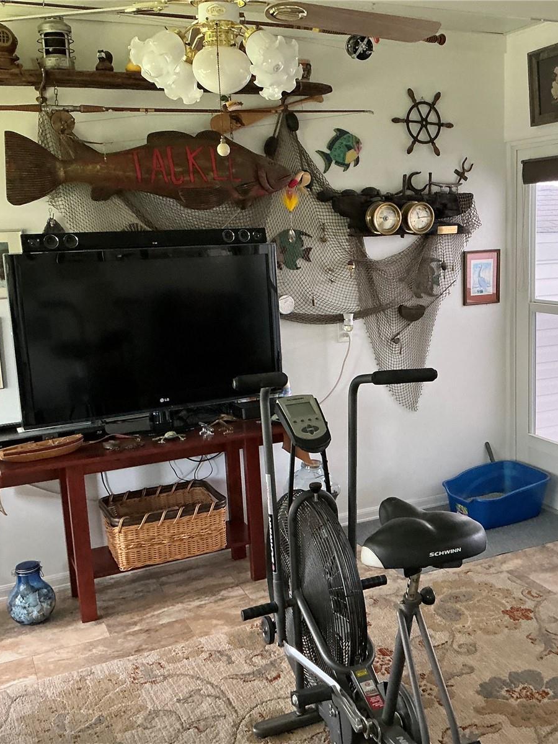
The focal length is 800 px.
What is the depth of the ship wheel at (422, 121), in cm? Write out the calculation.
Opposite edges: (409, 88), (409, 154)
Real size ≈ 34.9 cm
Apparent size = 154 - 88 = 66 px
Distance = focal length × real size / apparent size = 800 × 34.9 / 66 = 423.0 cm
